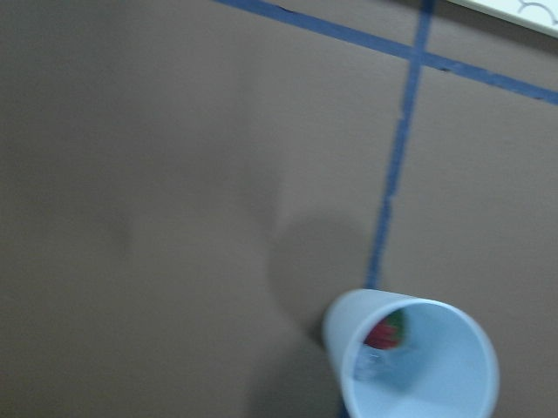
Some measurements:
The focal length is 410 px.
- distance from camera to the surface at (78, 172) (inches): 11.6
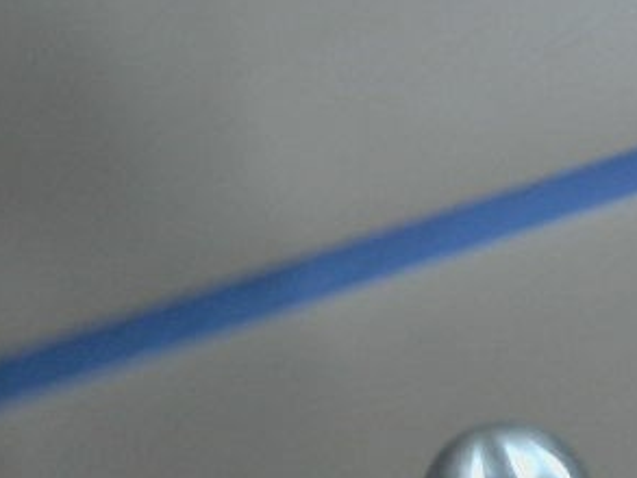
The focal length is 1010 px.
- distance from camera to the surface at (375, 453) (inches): 8.4
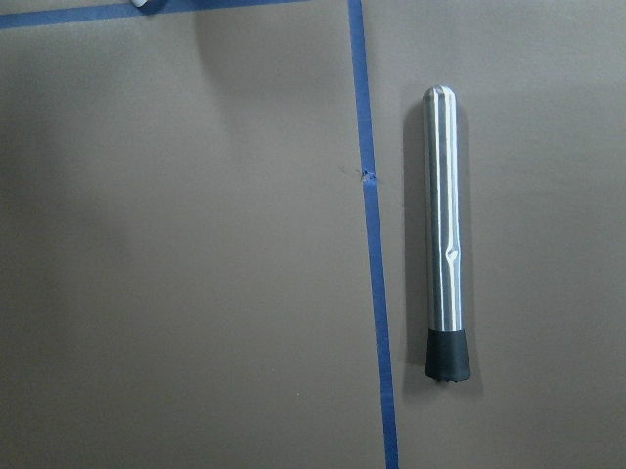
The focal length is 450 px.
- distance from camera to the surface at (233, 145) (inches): 13.0
